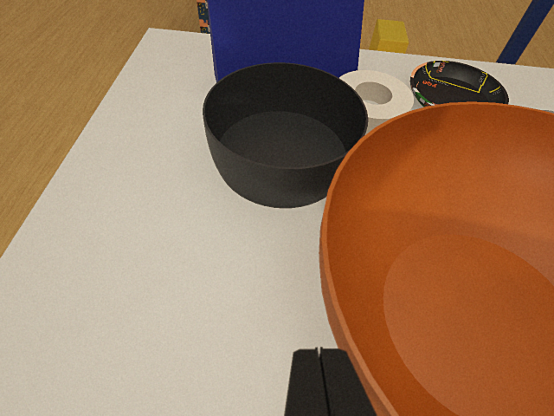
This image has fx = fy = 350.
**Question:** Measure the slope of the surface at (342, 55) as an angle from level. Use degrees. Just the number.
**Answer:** 71

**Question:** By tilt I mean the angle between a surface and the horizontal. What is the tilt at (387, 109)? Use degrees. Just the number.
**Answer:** 0

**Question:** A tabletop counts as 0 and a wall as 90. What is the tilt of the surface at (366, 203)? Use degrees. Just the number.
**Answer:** 51

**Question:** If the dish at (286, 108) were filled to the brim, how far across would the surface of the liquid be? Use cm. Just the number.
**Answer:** 10.9

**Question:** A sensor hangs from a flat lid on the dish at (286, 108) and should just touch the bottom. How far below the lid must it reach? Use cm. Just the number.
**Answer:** 4.2

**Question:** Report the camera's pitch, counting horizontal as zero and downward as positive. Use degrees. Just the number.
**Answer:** 53

